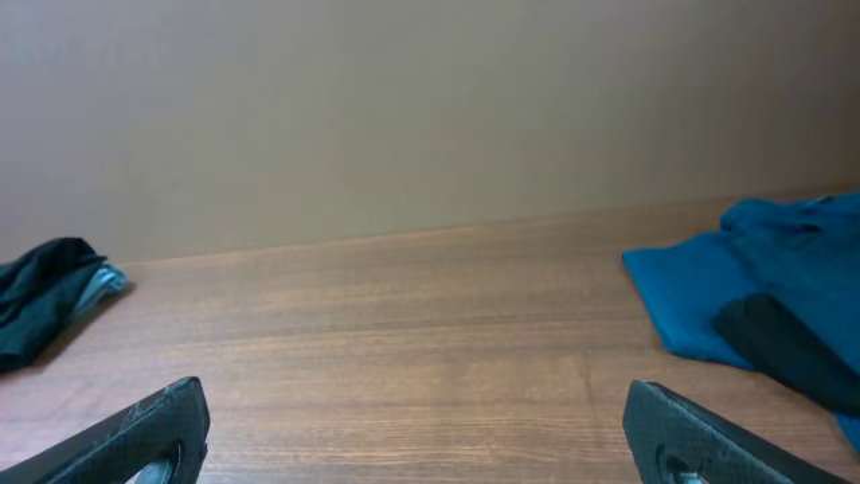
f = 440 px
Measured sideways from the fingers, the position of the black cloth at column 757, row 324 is 10 inches right.
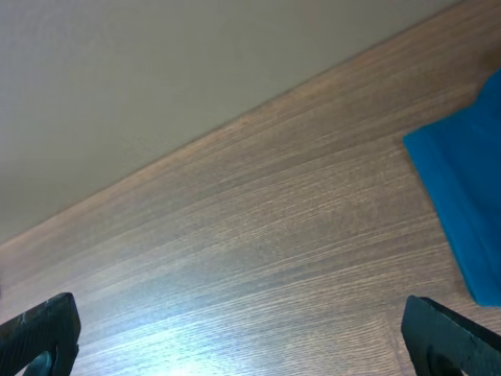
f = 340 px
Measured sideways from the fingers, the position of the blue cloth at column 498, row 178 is 8 inches right.
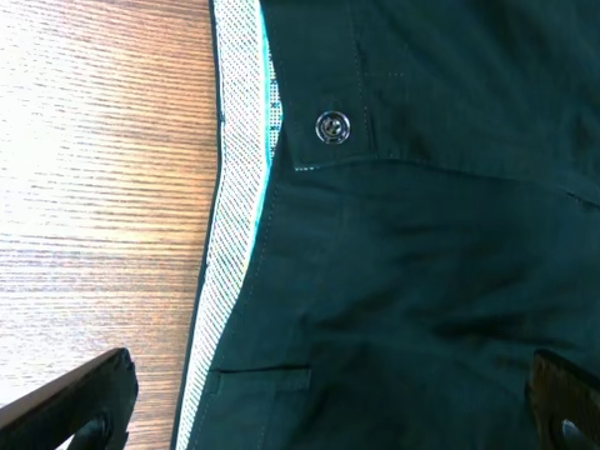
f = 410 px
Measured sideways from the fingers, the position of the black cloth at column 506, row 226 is 4 inches right.
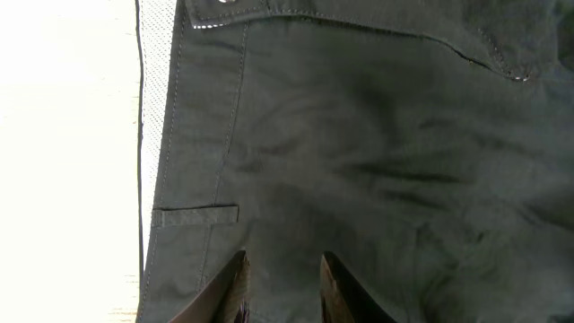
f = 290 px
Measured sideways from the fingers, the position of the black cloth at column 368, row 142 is 2 inches right.
